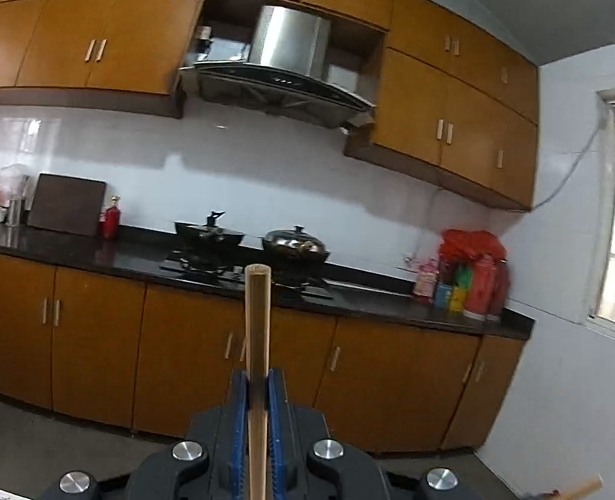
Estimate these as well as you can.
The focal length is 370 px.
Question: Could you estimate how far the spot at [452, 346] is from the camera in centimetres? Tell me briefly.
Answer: The camera is 159 cm from the spot at [452, 346].

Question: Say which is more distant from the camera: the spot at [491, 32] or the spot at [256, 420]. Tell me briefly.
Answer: The spot at [491, 32], I'd say.

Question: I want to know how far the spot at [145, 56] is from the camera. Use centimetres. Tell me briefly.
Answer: Approximately 131 cm.

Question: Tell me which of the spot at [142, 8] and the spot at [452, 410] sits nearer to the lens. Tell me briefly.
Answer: The spot at [142, 8], it seems.

